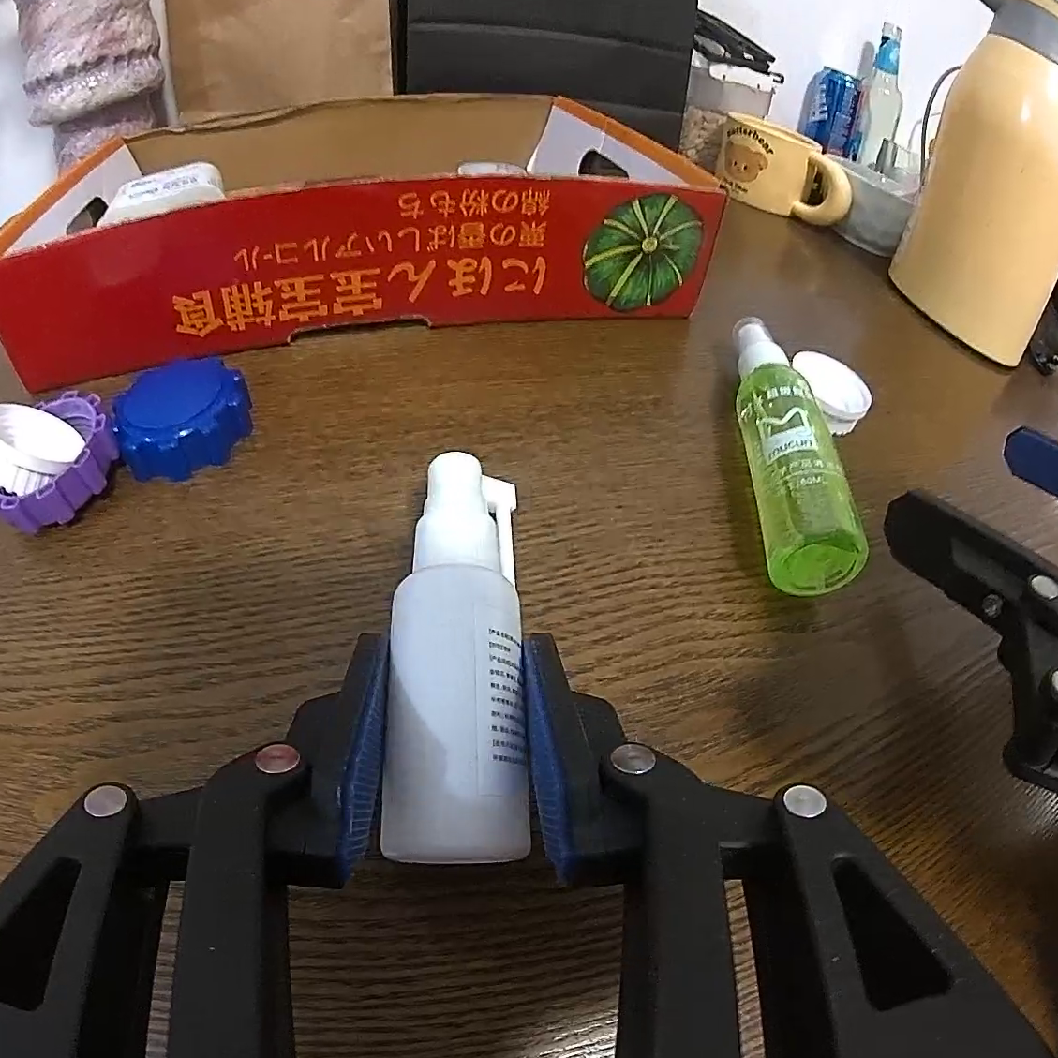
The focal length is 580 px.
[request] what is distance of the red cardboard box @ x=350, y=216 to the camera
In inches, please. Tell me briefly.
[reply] The z-distance from the camera to the red cardboard box @ x=350, y=216 is 7.4 inches.
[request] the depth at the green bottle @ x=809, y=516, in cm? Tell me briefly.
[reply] From the lens, the green bottle @ x=809, y=516 is about 13.8 centimeters away.
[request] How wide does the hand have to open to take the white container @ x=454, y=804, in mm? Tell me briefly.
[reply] Width-wise, the white container @ x=454, y=804 comes in at 25 millimeters.
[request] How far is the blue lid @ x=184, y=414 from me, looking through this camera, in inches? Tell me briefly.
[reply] From the viewpoint of this photo, the blue lid @ x=184, y=414 is 6.8 inches away.
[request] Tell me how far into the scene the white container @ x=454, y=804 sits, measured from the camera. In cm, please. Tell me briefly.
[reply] The white container @ x=454, y=804 appears at a camera distance of 8.9 centimeters.
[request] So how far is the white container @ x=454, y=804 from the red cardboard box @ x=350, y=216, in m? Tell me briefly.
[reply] The Euclidean distance from the white container @ x=454, y=804 to the red cardboard box @ x=350, y=216 measures 0.187 meters.
